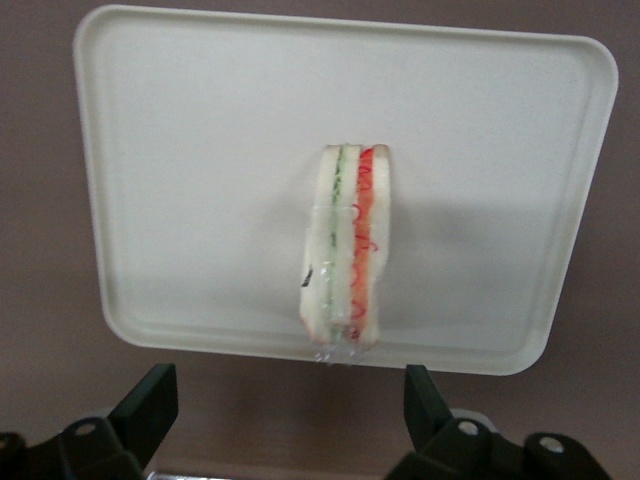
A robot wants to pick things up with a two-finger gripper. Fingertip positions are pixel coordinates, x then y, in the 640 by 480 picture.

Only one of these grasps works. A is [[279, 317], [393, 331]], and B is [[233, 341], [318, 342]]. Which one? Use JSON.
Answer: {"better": "A", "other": "finger_hits_object"}

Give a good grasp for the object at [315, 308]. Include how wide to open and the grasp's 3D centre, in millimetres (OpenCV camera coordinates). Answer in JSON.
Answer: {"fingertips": [[289, 285], [394, 287]], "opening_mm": 67, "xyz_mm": [12, 26, 248]}

